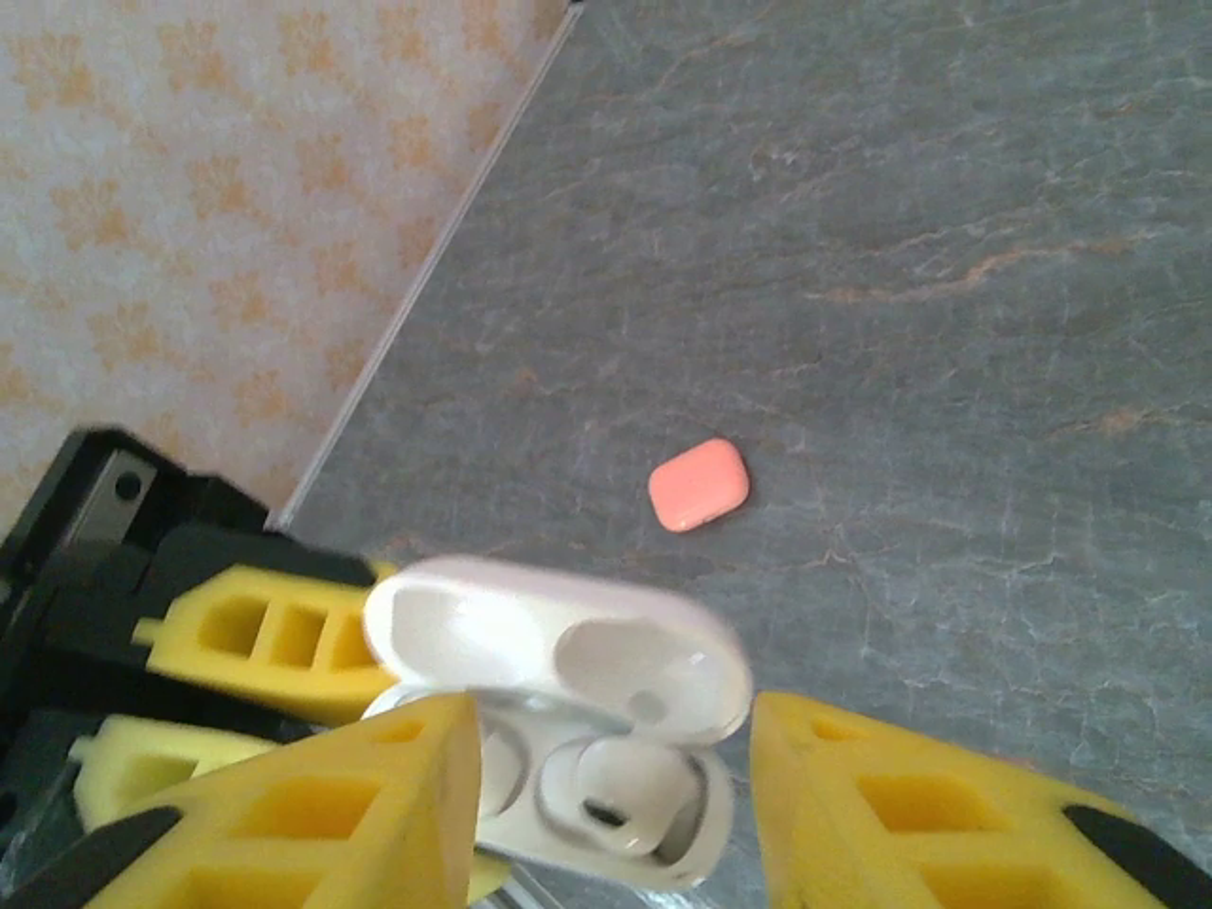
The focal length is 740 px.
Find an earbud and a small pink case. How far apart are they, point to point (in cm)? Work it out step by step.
Earbud: pixel (625, 794), depth: about 10.7 cm
Small pink case: pixel (695, 487), depth: about 43.8 cm
Offset in the image plane: about 5.4 cm
Depth offset = 43.8 - 10.7 = 33.1 cm
Straight-line distance = sqrt(offset in the image plane^2 + depth offset^2) = sqrt(5.4^2 + 33.1^2) = 33.5 cm
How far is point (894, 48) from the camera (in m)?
0.502
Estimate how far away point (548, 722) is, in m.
0.113
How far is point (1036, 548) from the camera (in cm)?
35.4
